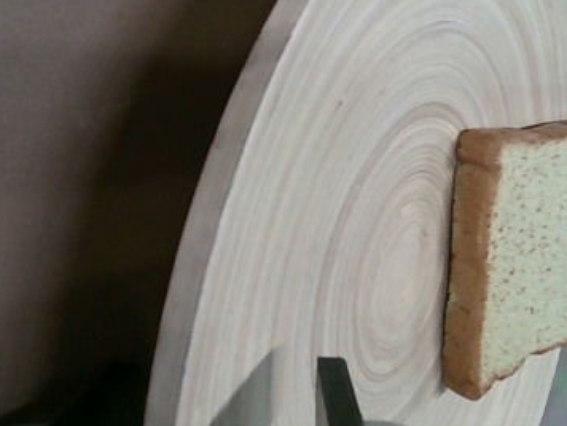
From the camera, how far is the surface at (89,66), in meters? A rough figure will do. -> It's 0.12 m away.
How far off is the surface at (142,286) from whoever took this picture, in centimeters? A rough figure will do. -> 15 cm from the camera.
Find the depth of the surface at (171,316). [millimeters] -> The depth is 106 mm.
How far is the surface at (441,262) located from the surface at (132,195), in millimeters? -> It's about 162 mm.
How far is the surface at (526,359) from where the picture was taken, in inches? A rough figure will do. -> I'd say 13 in.
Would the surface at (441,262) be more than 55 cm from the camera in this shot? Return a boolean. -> False
